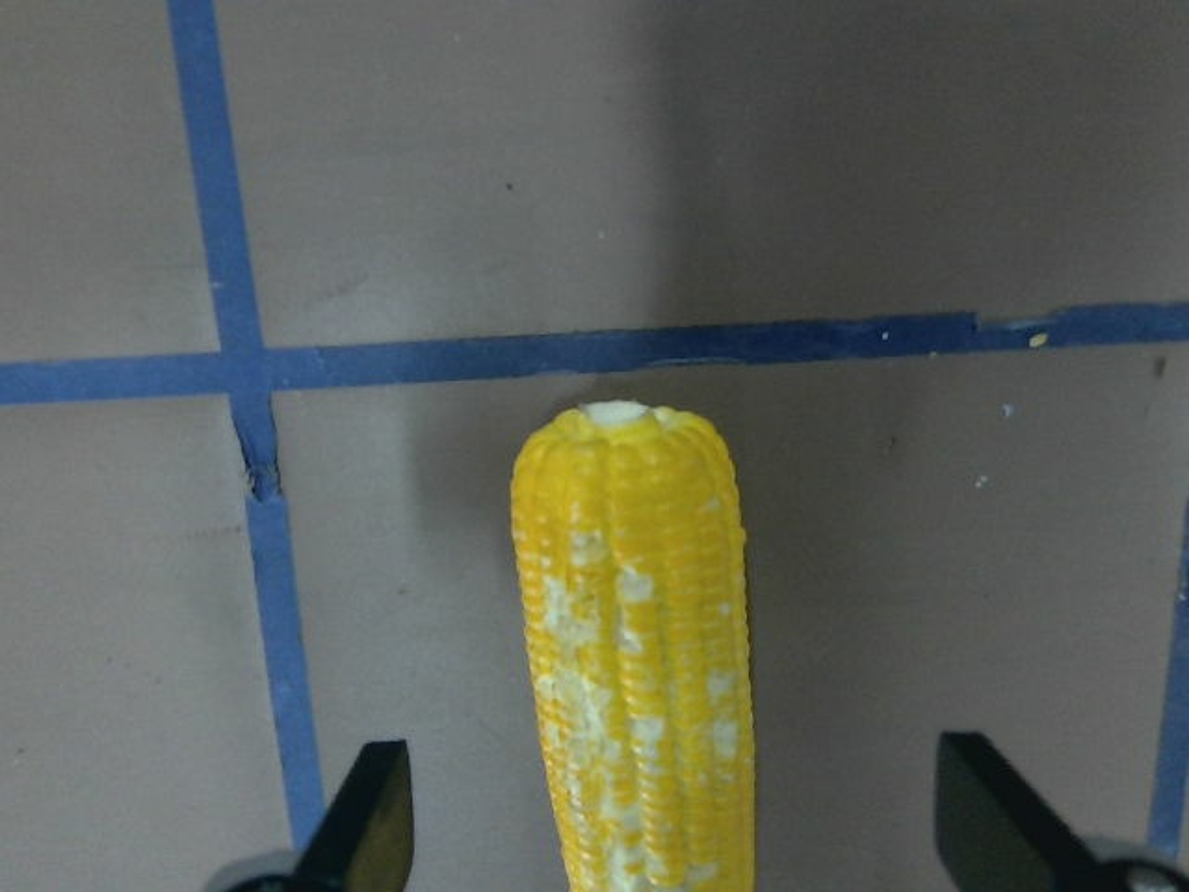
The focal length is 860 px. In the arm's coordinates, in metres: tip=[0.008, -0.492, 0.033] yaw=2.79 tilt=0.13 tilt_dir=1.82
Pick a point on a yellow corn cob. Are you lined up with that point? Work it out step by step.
Yellow corn cob: pixel (625, 500)
Where the gripper would land: (655, 715)
Error right in the image ≈ -0.006 m
Error up in the image ≈ 0.045 m
Image right, in the arm's axes = (cos(yaw), sin(yaw)) = (cos(2.79), sin(2.79)) = (-0.939, 0.344)
Image up, in the arm's axes = (-sin(yaw), cos(yaw)) = (-0.344, -0.939)
Move = error right · image right + error up · image up = -0.006 · (-0.939, 0.344) + 0.045 · (-0.344, -0.939) = (-0.010, -0.044) m
Goal = tip + move = (0.008, -0.492) + (-0.010, -0.044) = (-0.002, -0.536) m
Length of the move = √((-0.010)² + (-0.044)²) = 0.045 m
Lined up (within 0.02 m)? 0.045 ≥ 0.02, so no
